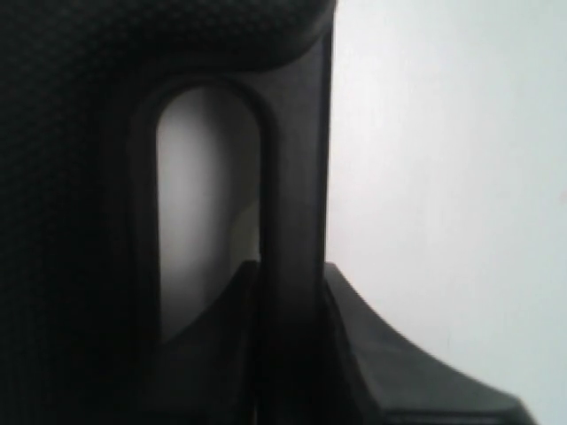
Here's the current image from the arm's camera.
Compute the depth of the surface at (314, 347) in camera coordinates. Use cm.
Approx. 9.6 cm.

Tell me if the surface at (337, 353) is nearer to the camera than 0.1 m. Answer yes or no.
Yes.

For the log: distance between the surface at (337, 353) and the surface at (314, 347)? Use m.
Approx. 0.024 m.

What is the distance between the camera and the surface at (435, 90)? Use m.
Approx. 0.140 m.

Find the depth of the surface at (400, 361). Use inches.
Approx. 2.7 in.

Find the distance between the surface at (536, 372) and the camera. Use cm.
Approx. 16.1 cm.

